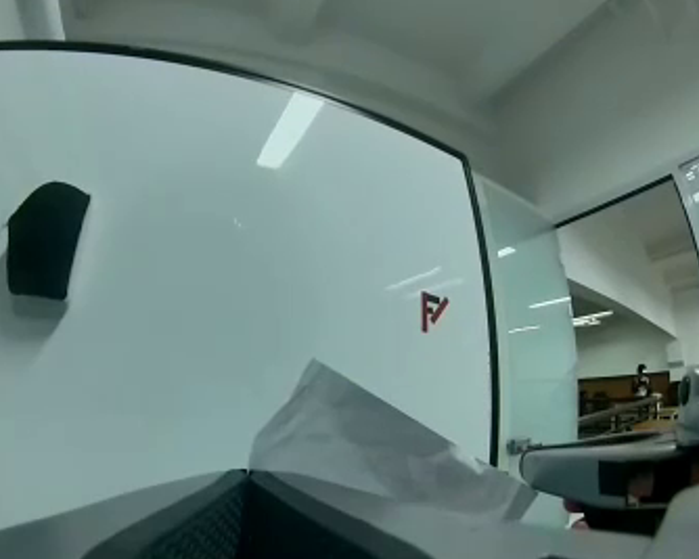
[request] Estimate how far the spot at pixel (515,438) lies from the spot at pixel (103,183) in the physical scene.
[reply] about 200.2 centimetres
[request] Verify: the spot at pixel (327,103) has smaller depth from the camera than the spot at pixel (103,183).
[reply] no
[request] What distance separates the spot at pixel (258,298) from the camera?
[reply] about 32.8 centimetres
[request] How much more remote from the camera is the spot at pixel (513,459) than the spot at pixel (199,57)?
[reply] about 111.4 centimetres
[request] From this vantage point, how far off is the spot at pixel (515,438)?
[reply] about 158.7 centimetres
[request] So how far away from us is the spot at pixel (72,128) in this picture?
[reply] about 25.4 centimetres
